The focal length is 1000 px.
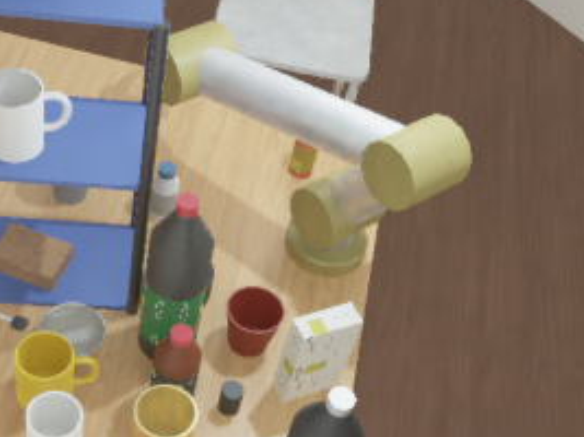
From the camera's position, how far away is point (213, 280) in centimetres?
155.9

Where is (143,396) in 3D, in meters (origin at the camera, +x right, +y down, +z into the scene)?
(-0.199, 0.239, 1.327)

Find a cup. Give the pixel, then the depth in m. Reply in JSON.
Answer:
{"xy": [252, 315], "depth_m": 1.541}

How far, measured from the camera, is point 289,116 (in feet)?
4.845

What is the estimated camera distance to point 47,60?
6.214 feet

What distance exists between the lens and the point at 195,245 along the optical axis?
1.310 m

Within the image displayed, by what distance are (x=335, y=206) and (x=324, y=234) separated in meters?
0.052

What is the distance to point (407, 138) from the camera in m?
1.391

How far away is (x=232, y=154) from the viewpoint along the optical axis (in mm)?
1812

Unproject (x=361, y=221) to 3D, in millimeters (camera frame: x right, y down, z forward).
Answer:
(110, 6, 1601)

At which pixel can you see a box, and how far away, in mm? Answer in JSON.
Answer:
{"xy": [316, 350], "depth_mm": 1398}

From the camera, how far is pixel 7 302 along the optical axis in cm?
149.8

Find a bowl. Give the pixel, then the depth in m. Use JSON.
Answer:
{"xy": [75, 326], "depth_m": 1.491}

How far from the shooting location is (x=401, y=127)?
4.698 feet

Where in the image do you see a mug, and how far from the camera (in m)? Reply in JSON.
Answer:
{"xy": [53, 420], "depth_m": 1.357}
